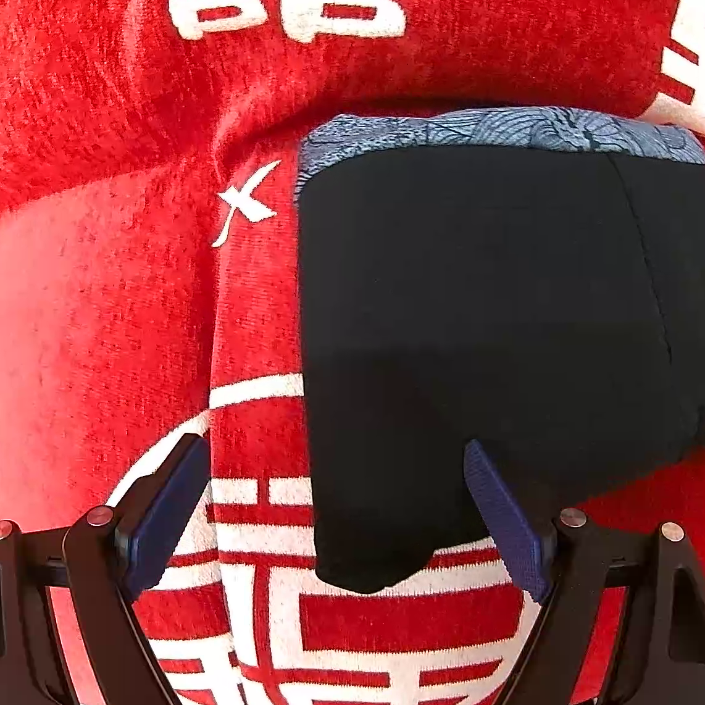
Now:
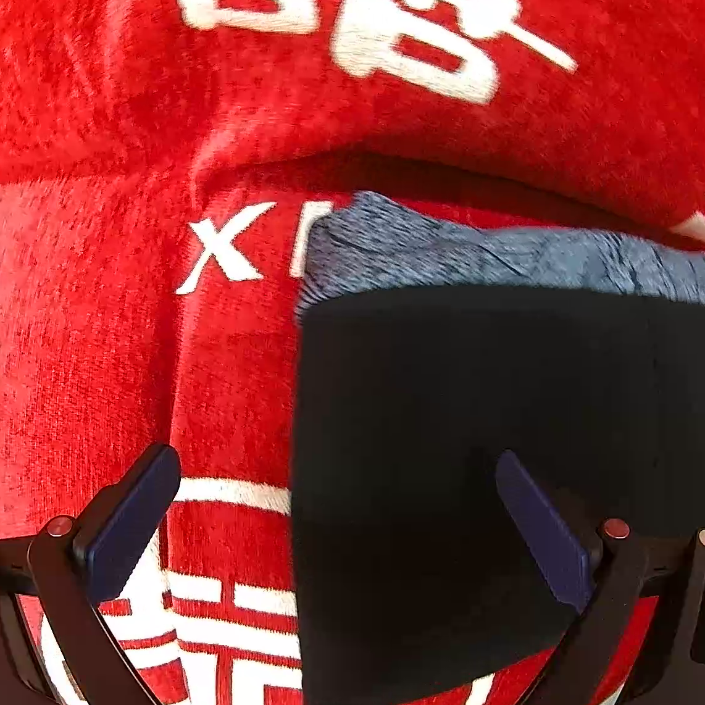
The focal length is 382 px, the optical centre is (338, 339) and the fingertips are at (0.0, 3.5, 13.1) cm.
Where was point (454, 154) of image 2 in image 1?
[400, 83]
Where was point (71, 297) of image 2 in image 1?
[124, 257]
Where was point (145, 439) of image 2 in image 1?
[190, 359]
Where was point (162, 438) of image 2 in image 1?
[205, 358]
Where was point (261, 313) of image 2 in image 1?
[278, 239]
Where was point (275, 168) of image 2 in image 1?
[275, 134]
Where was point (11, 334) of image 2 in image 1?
[75, 293]
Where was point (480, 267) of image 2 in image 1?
[426, 132]
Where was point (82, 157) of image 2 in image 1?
[123, 155]
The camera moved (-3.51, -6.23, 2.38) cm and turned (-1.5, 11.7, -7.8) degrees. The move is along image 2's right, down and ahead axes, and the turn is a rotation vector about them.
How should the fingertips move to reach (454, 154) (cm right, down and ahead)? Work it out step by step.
Same point in image 1: (400, 83)
Lens distortion: too large to triangulate
Depth by eye ≈ 17.9 cm
Right of the camera ≈ 6.2 cm
Down from the camera ≈ -9.8 cm
From the fingertips = (right, down, depth) − fingertips = (6.2, -9.8, 17.9) − (0.0, 3.5, 13.1) = (6.2, -13.3, 4.8) cm
If I closed now, would that point be between the fingertips? no
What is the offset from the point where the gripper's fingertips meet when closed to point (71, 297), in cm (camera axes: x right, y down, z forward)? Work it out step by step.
Same point in image 1: (124, 257)
Lens distortion: too large to triangulate
Depth by eye ≈ 17.3 cm
Right of the camera ≈ -14.8 cm
Down from the camera ≈ -2.3 cm
From the fingertips = (right, down, depth) − fingertips = (-14.8, -2.3, 17.3) − (0.0, 3.5, 13.1) = (-14.8, -5.8, 4.2) cm
If I closed now, would that point be between the fingertips? no
